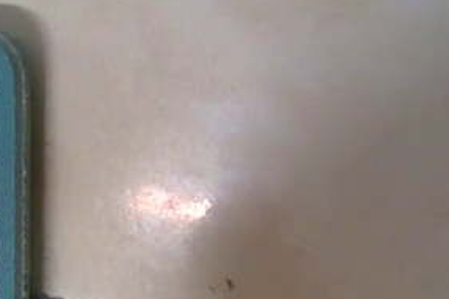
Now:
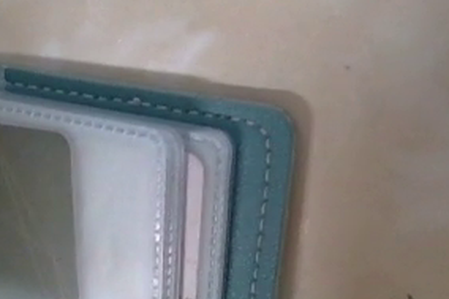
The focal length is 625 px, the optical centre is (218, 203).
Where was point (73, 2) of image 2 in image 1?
out of view
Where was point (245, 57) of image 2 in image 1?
out of view
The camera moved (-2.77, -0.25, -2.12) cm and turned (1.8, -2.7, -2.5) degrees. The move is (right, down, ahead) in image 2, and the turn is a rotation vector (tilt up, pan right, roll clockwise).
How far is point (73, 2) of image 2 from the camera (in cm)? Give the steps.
In image 1: out of view, so can't triangulate
Depth ≈ 11.2 cm
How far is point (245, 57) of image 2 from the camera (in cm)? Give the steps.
In image 1: out of view, so can't triangulate
Depth ≈ 10.3 cm
